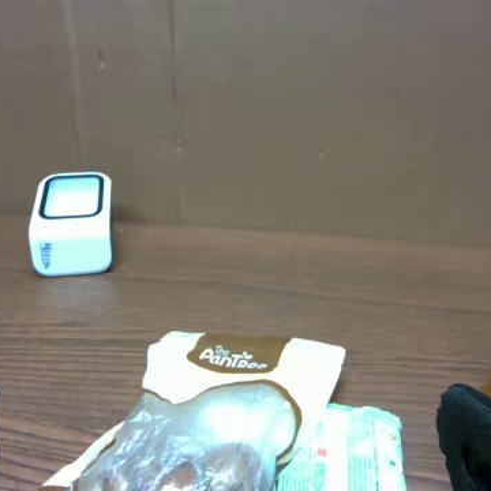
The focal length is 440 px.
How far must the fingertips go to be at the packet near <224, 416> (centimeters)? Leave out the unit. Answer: 19.1
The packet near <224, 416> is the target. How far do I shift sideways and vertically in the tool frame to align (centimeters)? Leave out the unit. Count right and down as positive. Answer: [-0.3, 13.8]
